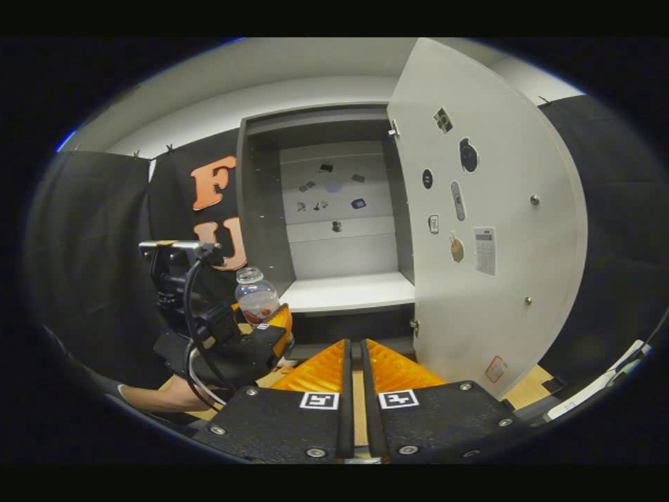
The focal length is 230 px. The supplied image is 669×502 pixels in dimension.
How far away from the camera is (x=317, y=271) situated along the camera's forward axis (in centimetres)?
52.1

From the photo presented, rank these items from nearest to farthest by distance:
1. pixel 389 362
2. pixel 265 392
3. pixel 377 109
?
pixel 265 392, pixel 389 362, pixel 377 109

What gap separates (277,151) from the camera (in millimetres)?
449

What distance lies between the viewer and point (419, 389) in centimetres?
6.7

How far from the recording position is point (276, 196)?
45.0 cm

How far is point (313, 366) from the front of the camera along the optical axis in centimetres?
10.3

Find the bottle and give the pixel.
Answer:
(256,295)

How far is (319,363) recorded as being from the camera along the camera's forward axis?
4.15 inches

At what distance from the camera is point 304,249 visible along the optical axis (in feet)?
1.684

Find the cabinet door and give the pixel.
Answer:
(495,230)

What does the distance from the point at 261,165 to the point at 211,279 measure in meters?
0.595

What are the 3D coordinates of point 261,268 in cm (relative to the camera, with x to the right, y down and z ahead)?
(-12.3, 3.2, 35.8)

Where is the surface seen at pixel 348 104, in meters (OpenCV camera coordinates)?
(0.018, -0.276, 0.293)

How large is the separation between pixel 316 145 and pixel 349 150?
0.254 ft

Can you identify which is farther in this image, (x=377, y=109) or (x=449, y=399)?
(x=377, y=109)

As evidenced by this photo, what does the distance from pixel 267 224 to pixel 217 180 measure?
412 millimetres

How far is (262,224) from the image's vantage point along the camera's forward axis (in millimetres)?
377

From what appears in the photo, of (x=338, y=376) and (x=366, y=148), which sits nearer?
(x=338, y=376)
